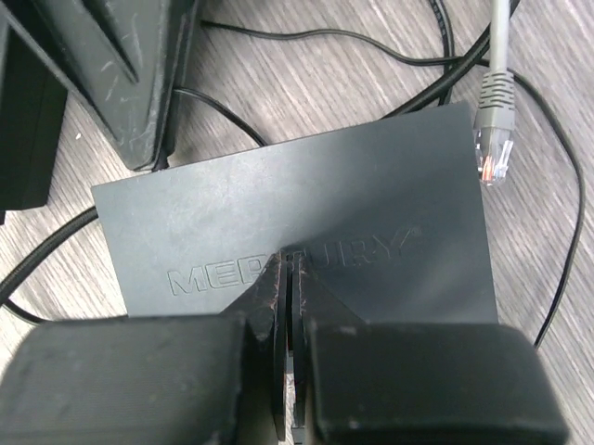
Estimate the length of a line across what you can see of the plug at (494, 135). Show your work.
Physical size: about 4.4 cm
Edges: (494, 71), (494, 184)
Size in pixels = 184 - 71 = 113 px
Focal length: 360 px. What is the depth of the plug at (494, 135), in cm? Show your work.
Depth = focal length * physical size / size in pixels = 360 * 4.4 / 113 = 14.0 cm
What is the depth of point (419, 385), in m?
0.030
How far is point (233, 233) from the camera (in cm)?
13.9
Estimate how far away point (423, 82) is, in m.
0.152
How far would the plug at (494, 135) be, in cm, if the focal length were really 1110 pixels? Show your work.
Depth = focal length * physical size / size in pixels = 1110 * 4.4 / 113 = 43.2 cm
